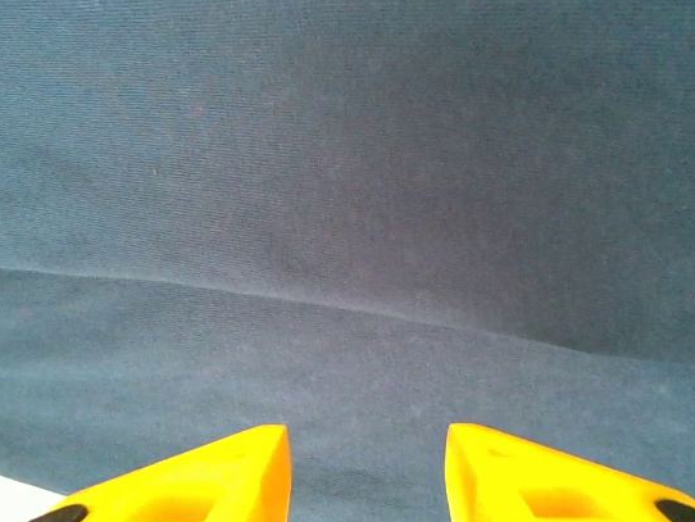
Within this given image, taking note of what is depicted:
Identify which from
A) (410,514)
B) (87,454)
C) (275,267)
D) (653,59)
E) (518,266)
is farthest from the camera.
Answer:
(87,454)

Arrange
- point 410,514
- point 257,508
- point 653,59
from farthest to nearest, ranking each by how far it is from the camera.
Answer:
point 410,514, point 653,59, point 257,508

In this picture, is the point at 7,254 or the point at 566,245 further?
the point at 7,254

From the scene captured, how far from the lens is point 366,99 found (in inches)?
4.47

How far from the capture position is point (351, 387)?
0.485ft

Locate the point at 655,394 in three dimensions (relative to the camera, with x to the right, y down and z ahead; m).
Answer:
(0.074, 0.032, 0.118)

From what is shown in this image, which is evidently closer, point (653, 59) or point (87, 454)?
point (653, 59)

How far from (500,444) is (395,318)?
57 millimetres

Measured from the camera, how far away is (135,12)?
12.3 cm

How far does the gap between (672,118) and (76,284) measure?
173 millimetres

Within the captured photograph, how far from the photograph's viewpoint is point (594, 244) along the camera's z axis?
11.0 centimetres

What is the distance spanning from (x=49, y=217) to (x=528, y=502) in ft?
0.514

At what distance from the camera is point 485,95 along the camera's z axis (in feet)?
0.346

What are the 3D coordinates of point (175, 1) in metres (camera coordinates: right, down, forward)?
(-0.041, -0.061, 0.119)

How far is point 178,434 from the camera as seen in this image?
0.597 feet

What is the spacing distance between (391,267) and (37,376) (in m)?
0.153

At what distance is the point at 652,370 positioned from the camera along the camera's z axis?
116mm

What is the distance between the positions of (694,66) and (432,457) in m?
0.117

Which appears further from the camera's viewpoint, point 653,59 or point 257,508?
point 653,59

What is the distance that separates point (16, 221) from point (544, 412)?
0.564 ft

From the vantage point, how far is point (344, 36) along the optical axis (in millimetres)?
110

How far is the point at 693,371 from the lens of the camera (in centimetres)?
11.4

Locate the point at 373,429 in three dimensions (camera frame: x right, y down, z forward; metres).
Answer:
(0.008, 0.051, 0.151)
